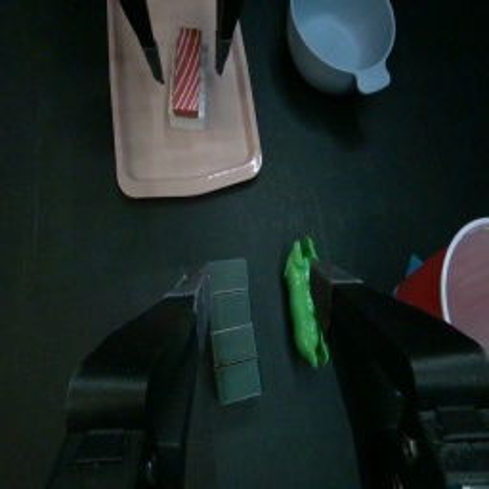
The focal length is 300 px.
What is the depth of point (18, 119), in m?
0.31
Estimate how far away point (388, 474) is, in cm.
6.6
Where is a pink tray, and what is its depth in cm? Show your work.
Location: (153, 159)
Endpoints: (113, 100), (249, 91)
Apparent size = sqrt((249 - 113)**2 + (100 - 91)**2) = 136 px
Actual size ~ 14.9 cm
Distance = focal length * actual size / apparent size = 300 * 14.9 / 136 = 32.9 cm
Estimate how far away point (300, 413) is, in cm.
28.5
